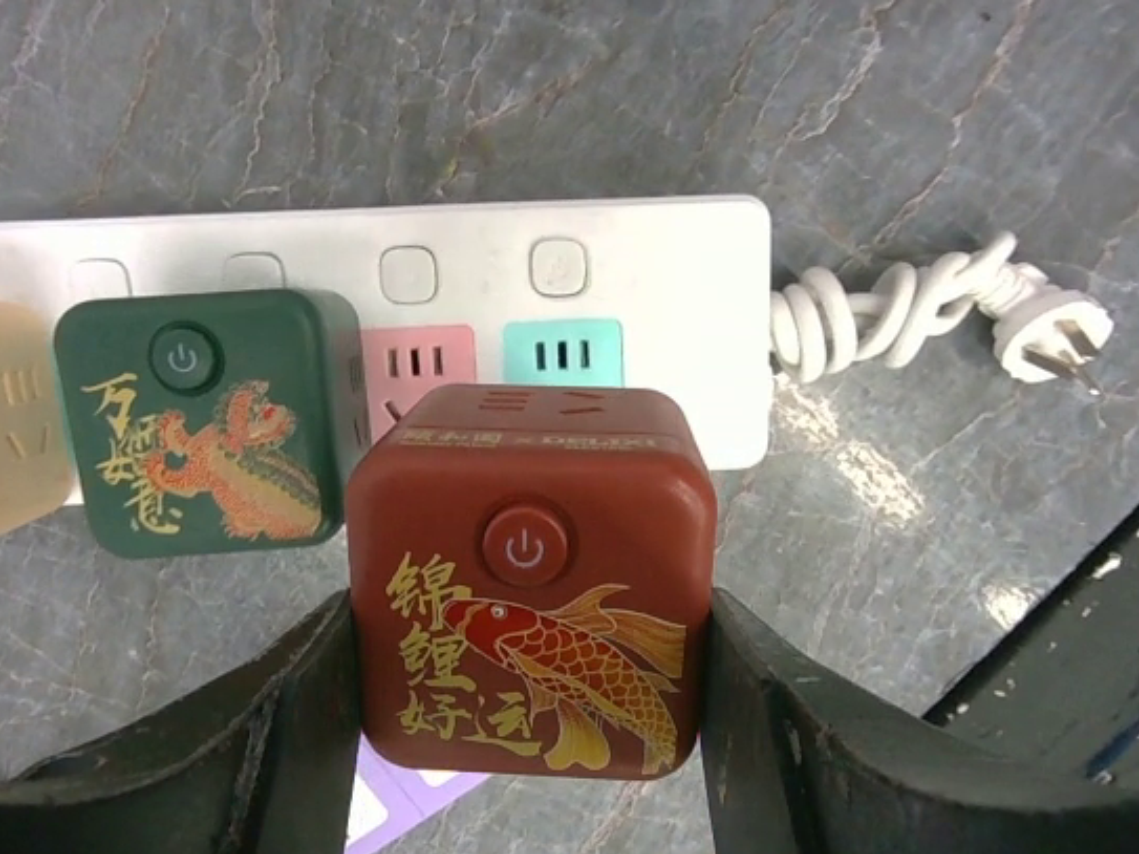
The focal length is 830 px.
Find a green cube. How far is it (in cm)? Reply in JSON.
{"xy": [219, 414], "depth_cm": 17.4}
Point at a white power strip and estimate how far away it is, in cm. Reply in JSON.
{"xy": [661, 273], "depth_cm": 23.1}
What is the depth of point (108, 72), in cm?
23.7
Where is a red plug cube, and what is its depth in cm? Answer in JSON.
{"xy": [529, 525], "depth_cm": 12.1}
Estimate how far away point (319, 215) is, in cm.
22.2
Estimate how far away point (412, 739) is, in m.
0.08
